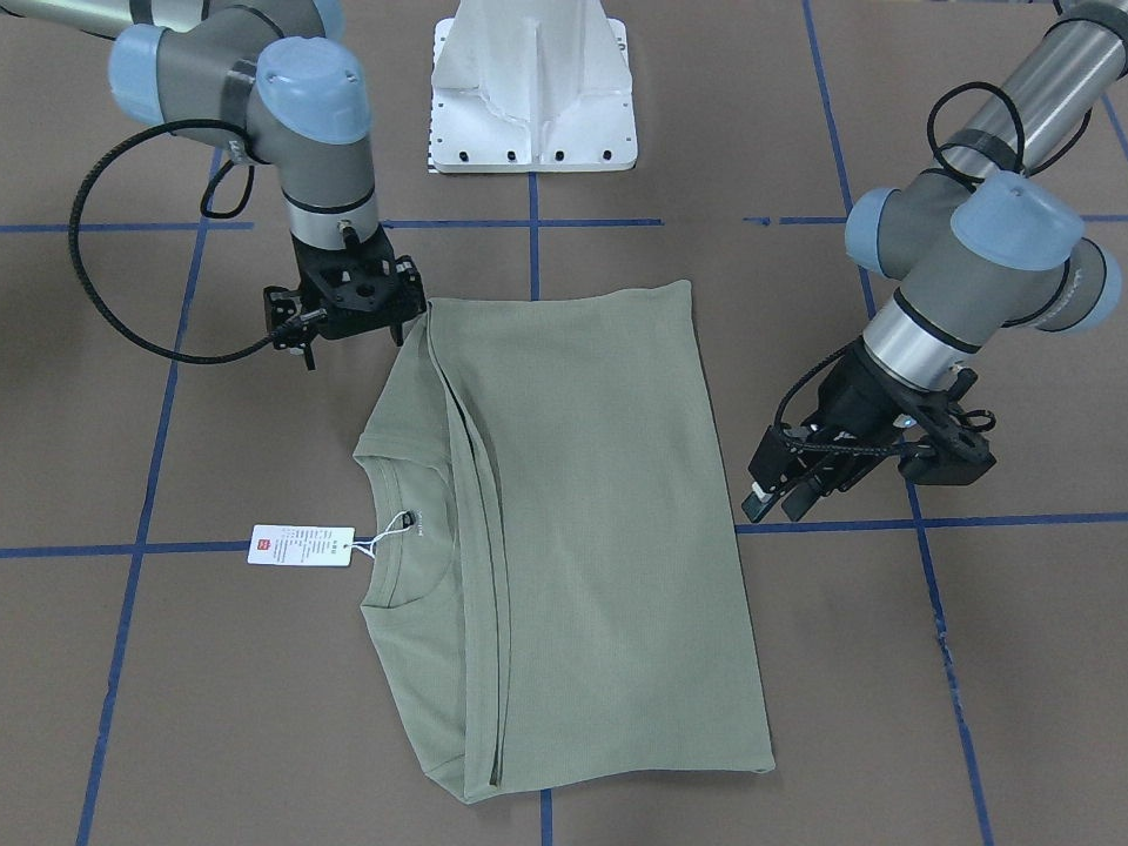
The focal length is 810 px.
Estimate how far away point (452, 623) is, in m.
0.790
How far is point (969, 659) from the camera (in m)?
0.803
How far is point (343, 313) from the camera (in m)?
0.663
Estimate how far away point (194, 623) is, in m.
0.782
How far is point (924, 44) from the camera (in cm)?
116.7
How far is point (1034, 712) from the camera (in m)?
0.781
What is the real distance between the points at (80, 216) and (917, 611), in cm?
107.5
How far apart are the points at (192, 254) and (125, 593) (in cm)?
40.6
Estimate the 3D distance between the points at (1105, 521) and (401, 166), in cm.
91.6
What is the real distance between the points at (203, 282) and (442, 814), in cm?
64.2
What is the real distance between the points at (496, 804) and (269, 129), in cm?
59.1
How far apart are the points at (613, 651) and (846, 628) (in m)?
0.236
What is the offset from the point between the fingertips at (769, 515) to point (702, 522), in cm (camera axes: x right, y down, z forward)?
-4.7, 1.8, 10.1
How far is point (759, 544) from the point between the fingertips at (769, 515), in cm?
11.8
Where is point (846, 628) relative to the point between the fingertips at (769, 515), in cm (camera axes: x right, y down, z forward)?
9.4, 12.1, 7.8
